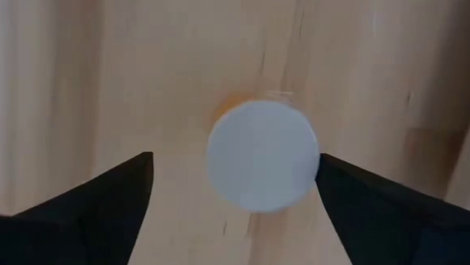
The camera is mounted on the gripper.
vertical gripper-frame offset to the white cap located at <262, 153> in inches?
0.4 inches up
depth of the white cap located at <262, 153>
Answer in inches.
roughly 4.0 inches
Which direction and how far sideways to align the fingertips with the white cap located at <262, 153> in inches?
0.3 inches to the right
